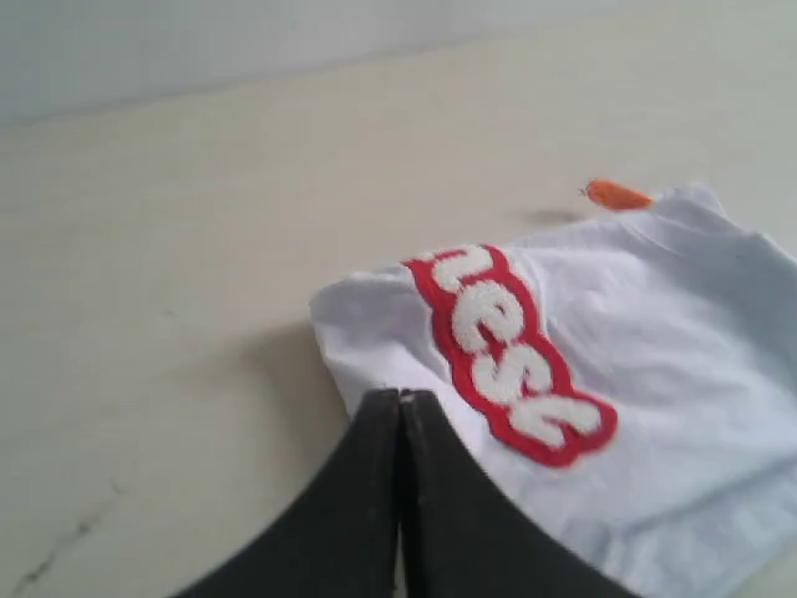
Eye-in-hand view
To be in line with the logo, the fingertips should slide 64 mm right.
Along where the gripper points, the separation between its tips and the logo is 210 mm.
